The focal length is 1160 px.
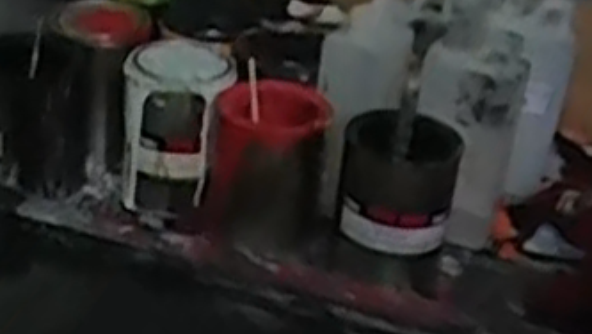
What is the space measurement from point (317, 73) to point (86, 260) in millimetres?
274

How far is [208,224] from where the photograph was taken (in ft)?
3.623

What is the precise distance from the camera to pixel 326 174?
1.019 metres

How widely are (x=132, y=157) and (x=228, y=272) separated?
18.8 cm

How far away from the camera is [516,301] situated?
1.026 m

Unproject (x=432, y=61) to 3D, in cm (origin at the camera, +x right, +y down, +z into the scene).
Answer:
(12.4, -9.6, 105.6)

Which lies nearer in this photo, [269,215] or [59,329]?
[59,329]

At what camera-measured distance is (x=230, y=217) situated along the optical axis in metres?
1.091

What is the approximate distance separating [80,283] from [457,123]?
14.34 inches

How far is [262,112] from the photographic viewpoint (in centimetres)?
105.3

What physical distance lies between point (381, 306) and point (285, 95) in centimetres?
22.2

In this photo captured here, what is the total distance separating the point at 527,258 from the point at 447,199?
141mm

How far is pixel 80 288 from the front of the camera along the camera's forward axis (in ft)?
3.225

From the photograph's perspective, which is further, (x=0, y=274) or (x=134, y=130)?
(x=134, y=130)

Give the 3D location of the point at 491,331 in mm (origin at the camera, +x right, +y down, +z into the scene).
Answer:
(153, 129, 913)

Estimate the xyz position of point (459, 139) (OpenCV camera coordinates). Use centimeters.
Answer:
(14.6, -2.5, 104.0)

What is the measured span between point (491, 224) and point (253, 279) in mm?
272

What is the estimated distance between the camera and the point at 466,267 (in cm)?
109.5

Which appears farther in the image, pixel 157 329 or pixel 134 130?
pixel 134 130

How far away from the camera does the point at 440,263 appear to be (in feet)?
3.566

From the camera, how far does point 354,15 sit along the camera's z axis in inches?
43.52
